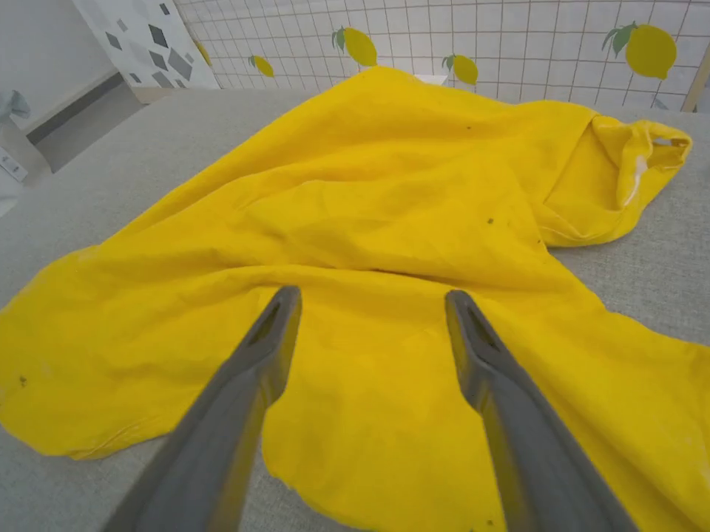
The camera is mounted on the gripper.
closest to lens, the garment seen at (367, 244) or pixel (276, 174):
the garment seen at (367, 244)
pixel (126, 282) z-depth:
244 mm
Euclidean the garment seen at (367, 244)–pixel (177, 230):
142 mm
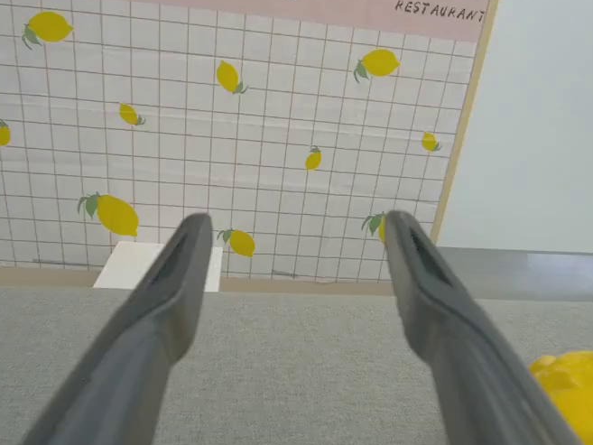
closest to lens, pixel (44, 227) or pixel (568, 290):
pixel (44, 227)
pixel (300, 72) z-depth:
791 mm
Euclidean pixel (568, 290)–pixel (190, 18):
1185 mm
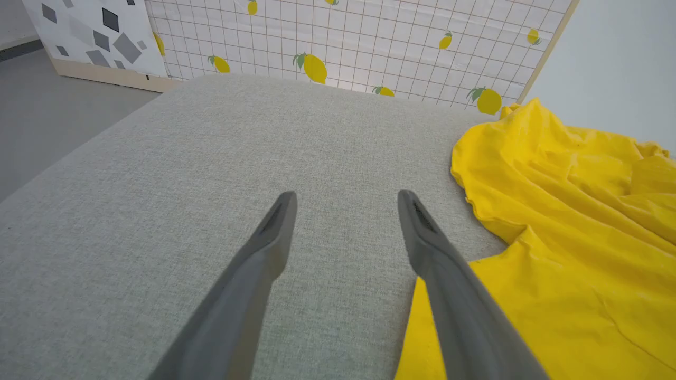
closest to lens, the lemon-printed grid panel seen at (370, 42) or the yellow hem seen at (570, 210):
the yellow hem
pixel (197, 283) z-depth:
150 mm
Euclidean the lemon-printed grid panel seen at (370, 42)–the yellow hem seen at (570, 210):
732 mm
